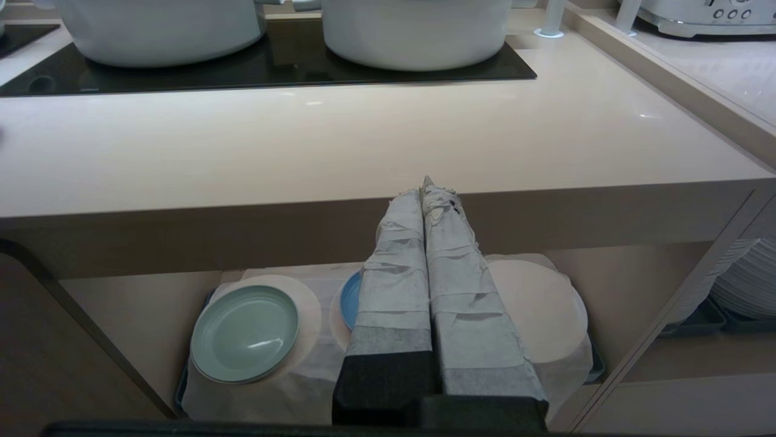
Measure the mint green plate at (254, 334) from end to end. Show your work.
True size ≈ 18.8 cm
Edges: (192, 334), (296, 334)
Apparent size = 296 − 192 = 104 px
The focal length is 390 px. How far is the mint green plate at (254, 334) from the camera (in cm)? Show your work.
Distance = focal length × true size / apparent size = 390 × 18.8 / 104 = 70.5 cm
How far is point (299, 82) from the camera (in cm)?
56.9
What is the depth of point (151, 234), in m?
0.38
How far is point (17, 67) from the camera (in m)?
0.61
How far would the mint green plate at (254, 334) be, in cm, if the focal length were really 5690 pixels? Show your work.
Distance = focal length × true size / apparent size = 5690 × 18.8 / 104 = 1028.6 cm
